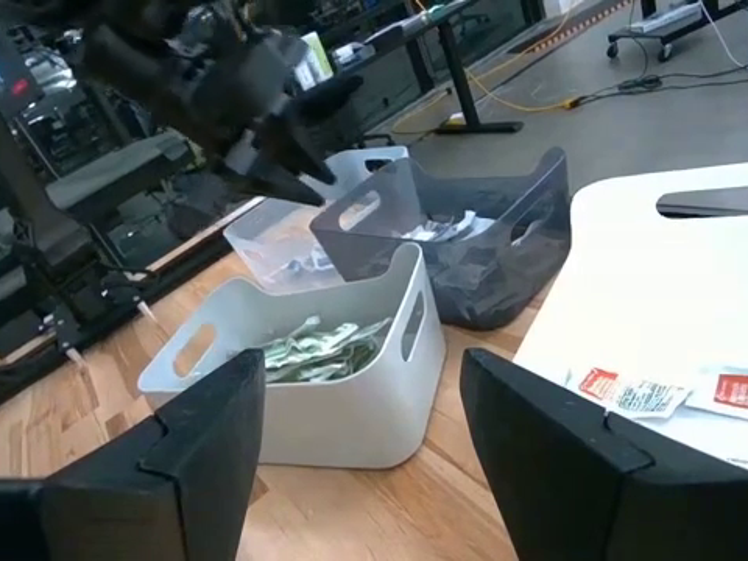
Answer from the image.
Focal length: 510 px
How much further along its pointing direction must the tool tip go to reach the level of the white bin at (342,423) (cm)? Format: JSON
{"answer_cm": 14.9}

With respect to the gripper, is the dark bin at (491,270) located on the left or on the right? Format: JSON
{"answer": "right"}

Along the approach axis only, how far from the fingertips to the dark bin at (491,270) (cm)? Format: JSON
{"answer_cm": 25.7}

